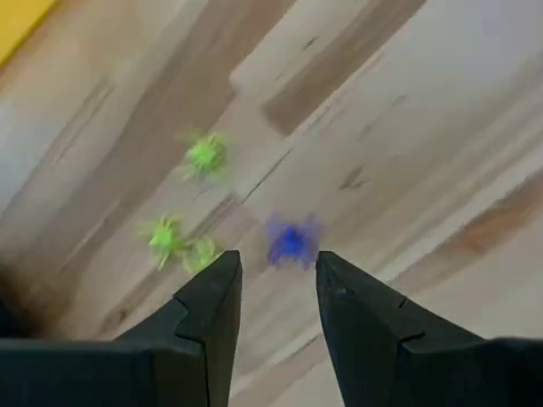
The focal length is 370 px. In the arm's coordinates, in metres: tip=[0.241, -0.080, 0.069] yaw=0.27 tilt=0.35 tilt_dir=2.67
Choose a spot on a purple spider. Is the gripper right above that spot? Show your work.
Purple spider: pixel (293, 237)
Spot straight below the gripper: (311, 225)
Error right in the picture ≈ -0.009 m
Error up in the picture ≈ -0.008 m
Picture right, in the arm's axes = (cos(yaw), sin(yaw)) = (cos(0.27), sin(0.27)) = (0.964, 0.267)
Picture up, in the arm's axes = (-sin(yaw), cos(yaw)) = (-0.267, 0.964)
Move = error right · picture right + error up · picture up = -0.009 · (0.964, 0.267) + (-0.008) · (-0.267, 0.964) = (-0.007, -0.010) m
New position = tip + move = (0.241, -0.080) + (-0.007, -0.010) = (0.234, -0.090) m
Distance to move = √((-0.007)² + (-0.010)²) = 0.012 m
Lined up (within 0.02 m)? 0.012 < 0.02, so yes
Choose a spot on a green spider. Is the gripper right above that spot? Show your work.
Green spider: pixel (207, 152)
Spot straight below the gripper: (311, 225)
Error right in the picture ≈ -0.057 m
Error up in the picture ≈ 0.038 m
Picture right, in the arm's axes = (cos(yaw), sin(yaw)) = (cos(0.27), sin(0.27)) = (0.964, 0.267)
Picture up, in the arm's axes = (-sin(yaw), cos(yaw)) = (-0.267, 0.964)
Move = error right · picture right + error up · picture up = -0.057 · (0.964, 0.267) + 0.038 · (-0.267, 0.964) = (-0.065, 0.021) m
New position = tip + move = (0.241, -0.080) + (-0.065, 0.021) = (0.176, -0.059) m
Distance to move = √((-0.065)² + 0.021²) = 0.068 m
Lined up (within 0.02 m)? 0.068 ≥ 0.02, so no
